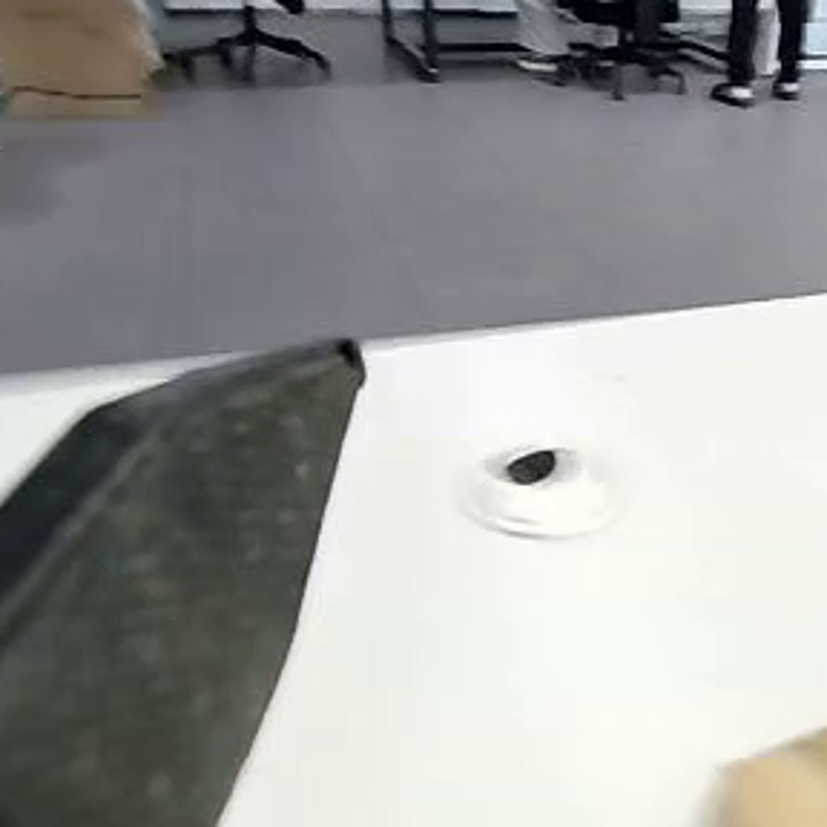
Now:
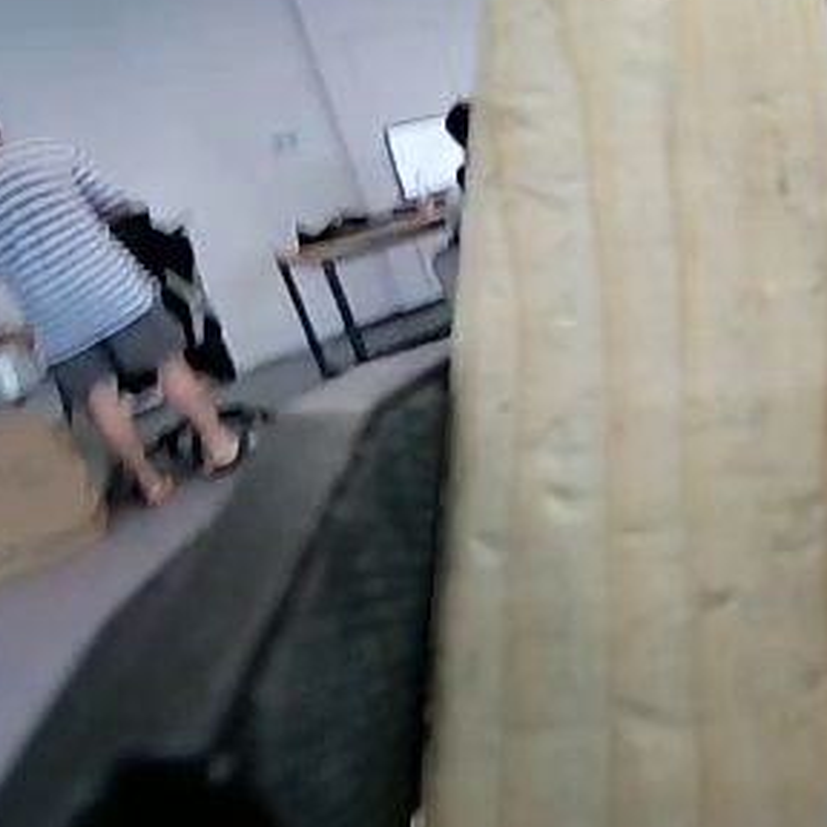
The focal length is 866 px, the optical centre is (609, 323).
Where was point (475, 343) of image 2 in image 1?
moved
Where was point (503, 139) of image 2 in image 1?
moved
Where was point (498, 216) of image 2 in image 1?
moved
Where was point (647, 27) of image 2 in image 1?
out of view
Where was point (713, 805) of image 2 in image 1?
out of view
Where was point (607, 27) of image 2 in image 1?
out of view
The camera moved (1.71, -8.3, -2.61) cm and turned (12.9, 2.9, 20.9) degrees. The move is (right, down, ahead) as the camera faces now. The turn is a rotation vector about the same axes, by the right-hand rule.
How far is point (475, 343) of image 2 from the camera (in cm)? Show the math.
In image 1: it moved, so can't triangulate
Depth ≈ 8.2 cm
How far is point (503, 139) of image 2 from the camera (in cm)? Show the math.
In image 1: it moved, so can't triangulate
Depth ≈ 8.7 cm
